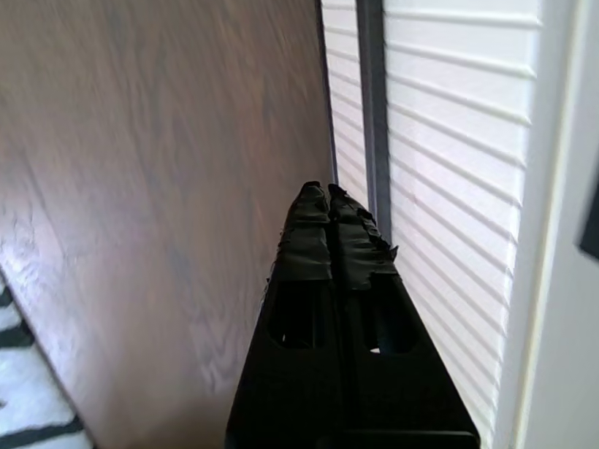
[INFO] camera range to the handle located at (373, 96): 35.8 centimetres
[INFO] camera range to point (250, 220): 67.3 centimetres
[INFO] camera range to point (112, 334): 68.1 centimetres
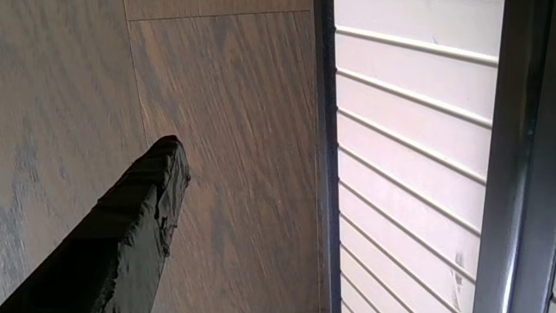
[INFO] camera range to the bar located at (527, 141): 12.9 centimetres
[INFO] camera range to point (41, 168): 34.5 centimetres
[INFO] camera range to point (481, 137): 16.2 centimetres
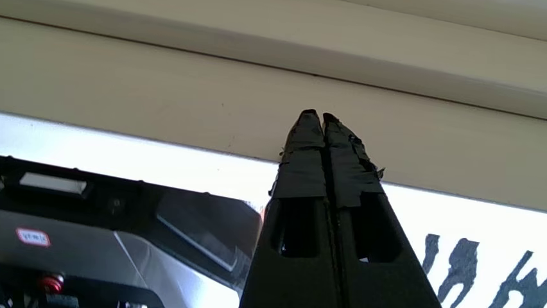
[INFO] camera range to point (218, 217): 48.7 centimetres
[INFO] camera range to point (126, 233): 39.8 centimetres
[INFO] camera range to point (221, 305): 46.9 centimetres
